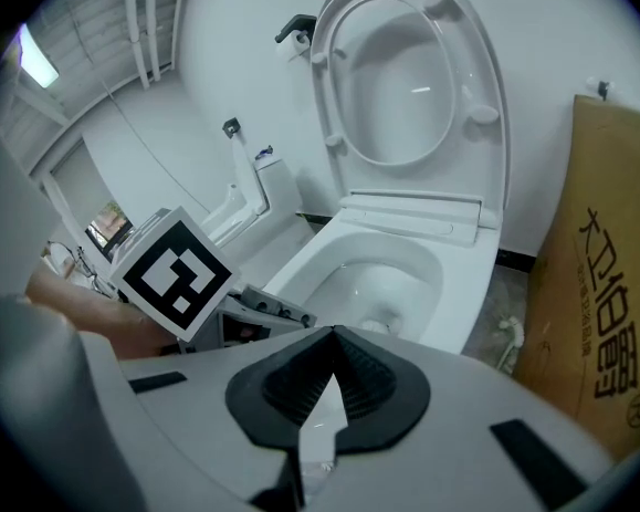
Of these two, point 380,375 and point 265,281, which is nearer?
point 380,375

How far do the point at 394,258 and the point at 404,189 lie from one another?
0.155 metres

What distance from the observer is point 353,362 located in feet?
0.272

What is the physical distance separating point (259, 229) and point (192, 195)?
6.008 feet

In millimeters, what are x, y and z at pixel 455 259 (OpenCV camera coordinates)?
(209, 8, 211)

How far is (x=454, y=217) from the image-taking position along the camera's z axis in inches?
9.10

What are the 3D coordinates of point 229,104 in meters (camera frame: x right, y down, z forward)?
(-0.809, -1.274, 1.023)

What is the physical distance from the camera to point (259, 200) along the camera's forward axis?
907 millimetres

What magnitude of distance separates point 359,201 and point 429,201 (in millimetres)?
166

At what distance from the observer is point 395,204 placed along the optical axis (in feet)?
1.063

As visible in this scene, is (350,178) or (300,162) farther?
(300,162)

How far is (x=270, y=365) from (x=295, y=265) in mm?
309

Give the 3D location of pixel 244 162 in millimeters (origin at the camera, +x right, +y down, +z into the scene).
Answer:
(-423, -511, 806)

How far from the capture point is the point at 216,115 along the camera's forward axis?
4.215 feet

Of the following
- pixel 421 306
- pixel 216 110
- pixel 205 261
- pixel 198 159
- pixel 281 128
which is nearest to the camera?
pixel 205 261

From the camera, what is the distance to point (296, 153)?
0.959 metres

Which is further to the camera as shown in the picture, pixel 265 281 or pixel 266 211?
pixel 265 281

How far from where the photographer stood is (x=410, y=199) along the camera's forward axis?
0.997 ft

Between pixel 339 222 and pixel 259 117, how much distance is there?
1.129 metres

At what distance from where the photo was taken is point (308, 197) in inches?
48.21

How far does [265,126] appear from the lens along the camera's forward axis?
37.75 inches

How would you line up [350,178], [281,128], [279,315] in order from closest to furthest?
[279,315] → [350,178] → [281,128]

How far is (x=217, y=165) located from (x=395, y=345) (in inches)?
106.15
